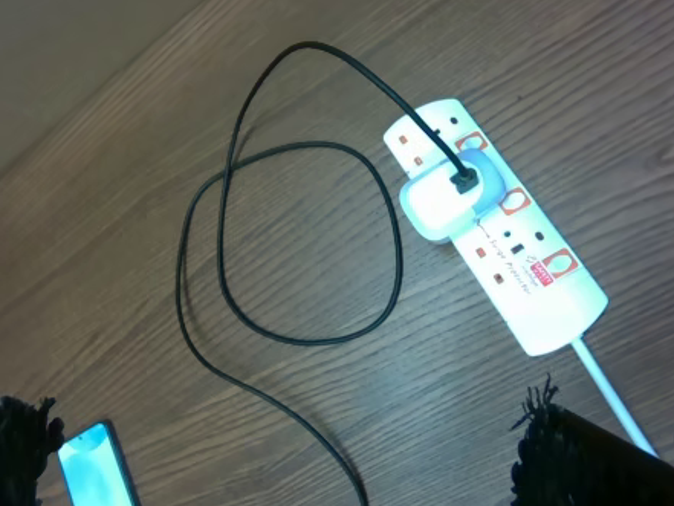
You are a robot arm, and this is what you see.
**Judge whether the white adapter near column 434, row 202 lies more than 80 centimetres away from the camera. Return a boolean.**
false

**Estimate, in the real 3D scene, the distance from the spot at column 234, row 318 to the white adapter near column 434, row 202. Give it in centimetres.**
The spot at column 234, row 318 and the white adapter near column 434, row 202 are 21.7 centimetres apart.

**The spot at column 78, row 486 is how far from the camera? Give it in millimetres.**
The estimated depth of the spot at column 78, row 486 from the camera is 487 millimetres.

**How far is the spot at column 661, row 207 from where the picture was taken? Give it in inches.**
Looking through the camera, the spot at column 661, row 207 is about 14.6 inches away.

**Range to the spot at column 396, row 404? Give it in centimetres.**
The spot at column 396, row 404 has a depth from the camera of 40.9 centimetres.

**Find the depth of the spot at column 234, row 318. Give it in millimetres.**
The distance from the camera to the spot at column 234, row 318 is 462 millimetres.

